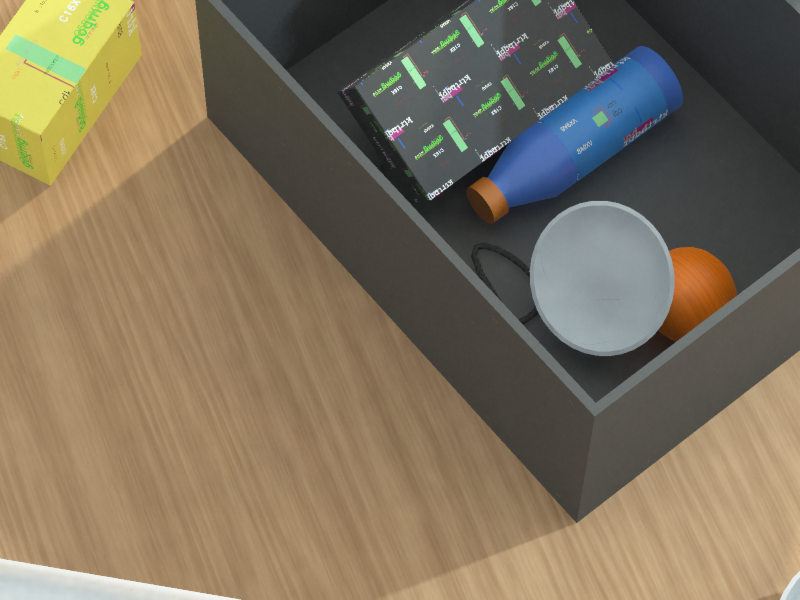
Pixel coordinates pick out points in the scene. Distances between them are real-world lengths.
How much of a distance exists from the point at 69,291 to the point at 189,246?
8.8 centimetres

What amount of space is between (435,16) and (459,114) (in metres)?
0.138

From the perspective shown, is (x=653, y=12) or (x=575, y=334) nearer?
(x=575, y=334)

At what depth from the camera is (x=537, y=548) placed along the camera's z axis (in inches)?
72.58

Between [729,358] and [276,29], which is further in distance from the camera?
[276,29]

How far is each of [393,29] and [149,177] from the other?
21.0cm

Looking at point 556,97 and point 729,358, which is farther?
point 556,97

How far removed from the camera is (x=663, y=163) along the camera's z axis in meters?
1.972

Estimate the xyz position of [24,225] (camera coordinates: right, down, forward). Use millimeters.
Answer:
(-261, -52, 1949)

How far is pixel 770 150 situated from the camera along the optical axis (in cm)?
197.8

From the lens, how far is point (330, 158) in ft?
5.972

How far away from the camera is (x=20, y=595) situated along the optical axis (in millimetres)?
1339

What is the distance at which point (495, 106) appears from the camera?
192.1 centimetres

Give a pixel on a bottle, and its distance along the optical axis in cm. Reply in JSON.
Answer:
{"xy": [579, 134], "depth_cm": 192.5}

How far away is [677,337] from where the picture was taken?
73.92 inches

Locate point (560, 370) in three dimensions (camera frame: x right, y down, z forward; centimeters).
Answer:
(9.8, 4.3, 171.4)

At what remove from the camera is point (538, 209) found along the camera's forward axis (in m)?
1.955

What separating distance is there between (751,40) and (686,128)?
0.331 ft
